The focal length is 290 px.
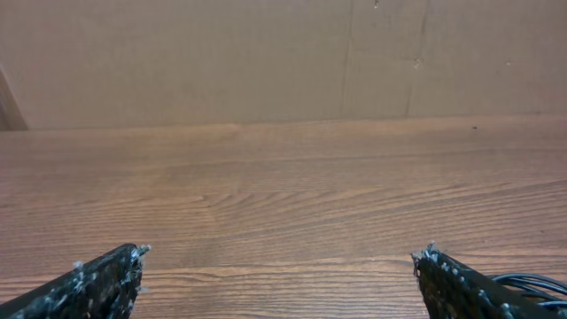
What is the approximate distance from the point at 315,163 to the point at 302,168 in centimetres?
2.7

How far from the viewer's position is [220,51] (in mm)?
553

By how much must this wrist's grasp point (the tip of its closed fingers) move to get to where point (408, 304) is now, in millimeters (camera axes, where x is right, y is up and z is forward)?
(114, -98, 164)

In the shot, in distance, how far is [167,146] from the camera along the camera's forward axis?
0.531 metres

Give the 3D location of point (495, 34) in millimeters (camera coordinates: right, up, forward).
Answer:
(417, 248, 562)

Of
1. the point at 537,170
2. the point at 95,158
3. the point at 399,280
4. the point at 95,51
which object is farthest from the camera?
the point at 95,51

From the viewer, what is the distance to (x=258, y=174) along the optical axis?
1.473 ft

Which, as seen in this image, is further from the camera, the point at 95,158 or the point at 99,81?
the point at 99,81

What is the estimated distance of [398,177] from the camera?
432 mm

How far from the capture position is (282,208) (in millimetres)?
377

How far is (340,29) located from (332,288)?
0.462 m

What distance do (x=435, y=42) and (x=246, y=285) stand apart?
56.6 centimetres

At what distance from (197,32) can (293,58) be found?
0.188 metres

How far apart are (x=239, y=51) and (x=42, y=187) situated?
394 millimetres

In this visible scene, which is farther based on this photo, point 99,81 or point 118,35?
point 99,81

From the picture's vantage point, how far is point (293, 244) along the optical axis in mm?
323

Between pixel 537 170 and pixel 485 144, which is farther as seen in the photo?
pixel 485 144

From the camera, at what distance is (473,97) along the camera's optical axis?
0.624m

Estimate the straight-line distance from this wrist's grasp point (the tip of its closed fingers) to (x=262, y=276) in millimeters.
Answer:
211

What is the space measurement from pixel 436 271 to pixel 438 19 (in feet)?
1.977

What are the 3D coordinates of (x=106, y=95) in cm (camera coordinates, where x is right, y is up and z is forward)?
(-36.3, 13.2, 58.3)

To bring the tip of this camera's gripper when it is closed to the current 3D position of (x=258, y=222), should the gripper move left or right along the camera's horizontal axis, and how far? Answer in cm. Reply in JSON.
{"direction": "left", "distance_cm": 3.1}

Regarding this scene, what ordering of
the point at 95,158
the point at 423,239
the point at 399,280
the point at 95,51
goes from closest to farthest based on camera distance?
1. the point at 399,280
2. the point at 423,239
3. the point at 95,158
4. the point at 95,51

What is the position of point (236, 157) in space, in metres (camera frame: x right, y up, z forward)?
(-0.083, 0.004, 0.494)

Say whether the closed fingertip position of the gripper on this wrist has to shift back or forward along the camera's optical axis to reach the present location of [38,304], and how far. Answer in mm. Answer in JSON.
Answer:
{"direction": "back", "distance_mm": 38}

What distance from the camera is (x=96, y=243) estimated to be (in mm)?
329

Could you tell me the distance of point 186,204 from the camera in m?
0.388
